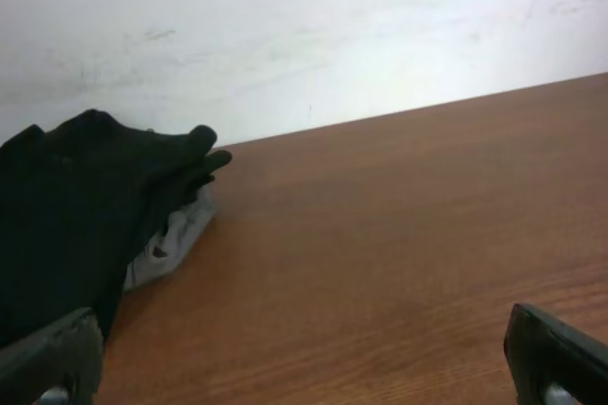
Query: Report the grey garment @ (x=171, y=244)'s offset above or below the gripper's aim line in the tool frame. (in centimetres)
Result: down: 14.5 centimetres
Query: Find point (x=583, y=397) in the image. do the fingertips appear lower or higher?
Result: higher
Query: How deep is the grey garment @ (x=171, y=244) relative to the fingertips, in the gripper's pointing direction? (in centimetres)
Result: 24.1 centimetres
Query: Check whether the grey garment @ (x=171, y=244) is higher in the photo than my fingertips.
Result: yes
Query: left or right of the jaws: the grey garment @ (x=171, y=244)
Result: left
